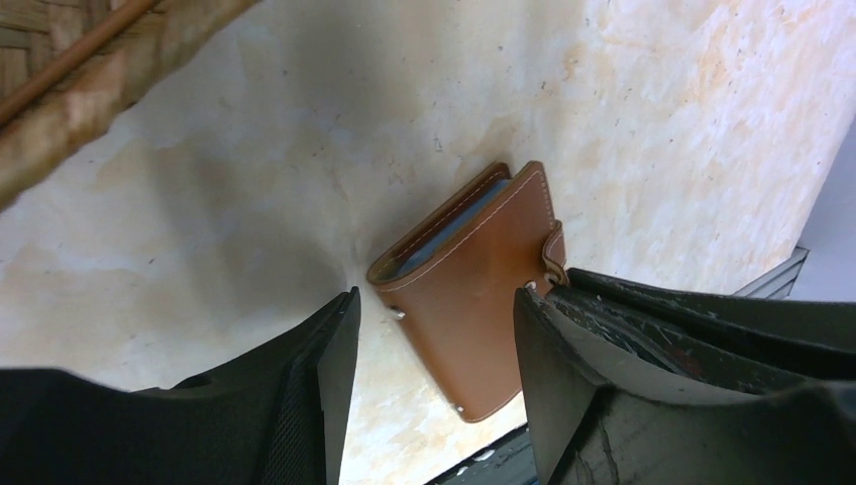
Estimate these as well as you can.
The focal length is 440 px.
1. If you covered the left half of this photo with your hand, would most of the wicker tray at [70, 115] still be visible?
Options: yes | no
no
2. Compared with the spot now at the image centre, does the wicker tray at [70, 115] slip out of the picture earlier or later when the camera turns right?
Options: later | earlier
earlier
